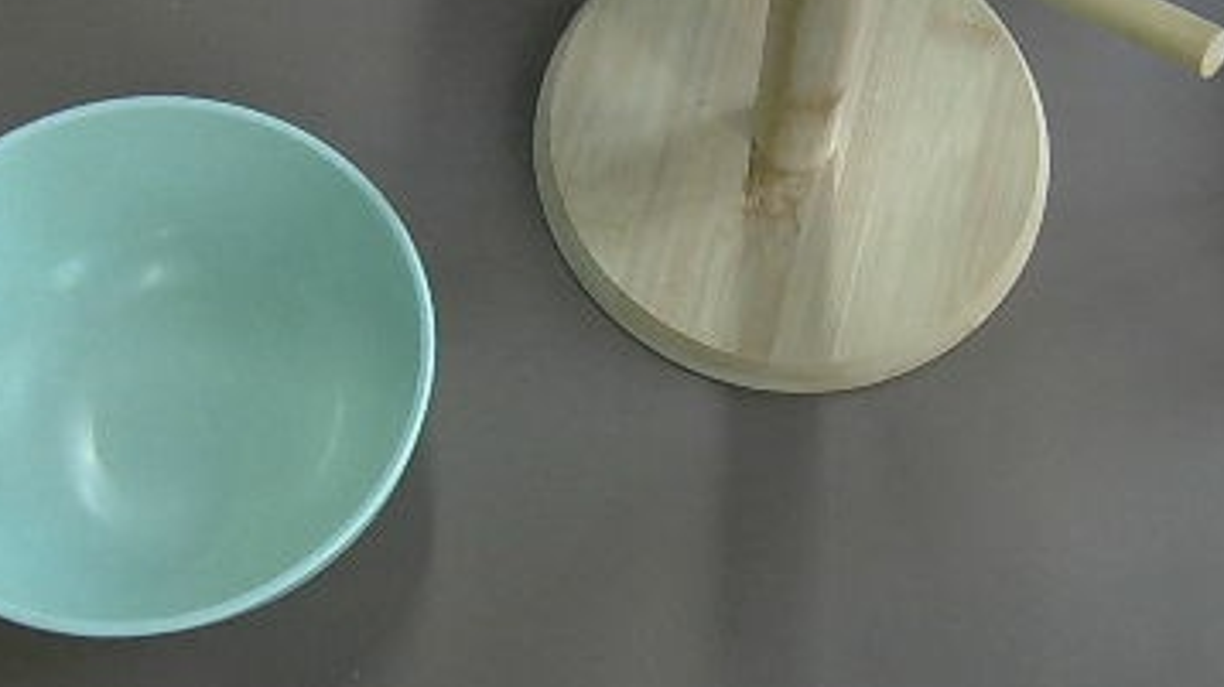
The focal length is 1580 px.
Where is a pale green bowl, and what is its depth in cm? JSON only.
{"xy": [138, 357], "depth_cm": 41.5}
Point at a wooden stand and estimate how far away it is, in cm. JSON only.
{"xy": [791, 135], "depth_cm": 43.1}
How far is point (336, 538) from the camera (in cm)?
36.3
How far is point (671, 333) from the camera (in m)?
0.437
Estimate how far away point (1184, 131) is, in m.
0.483
